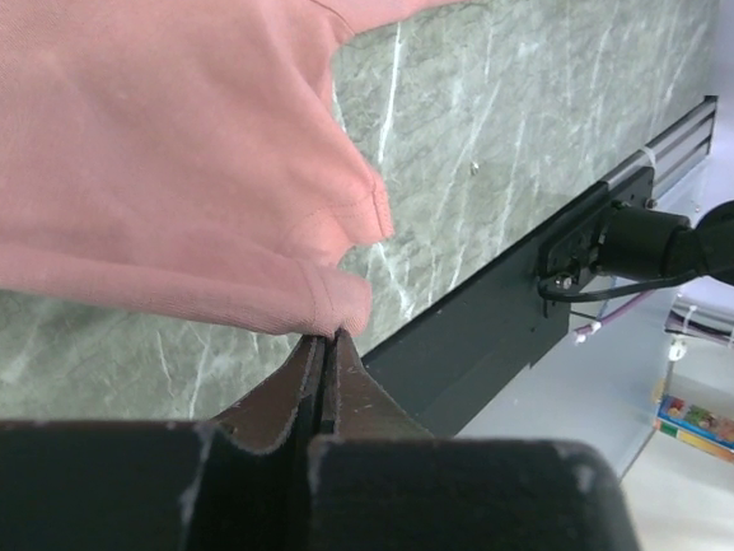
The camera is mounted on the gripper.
(1) Distance from camera: which is greater, the surface at x=581, y=244 or the surface at x=284, y=160?
Solution: The surface at x=581, y=244.
(2) Distance from camera: which is greater, the surface at x=660, y=214 or the surface at x=228, y=247?
Solution: The surface at x=660, y=214.
(3) Distance from camera: which is greater, the surface at x=560, y=120 or the surface at x=172, y=214?
Solution: The surface at x=560, y=120.
(4) camera to the surface at x=220, y=118 distance pls
Solution: ~0.188 m.
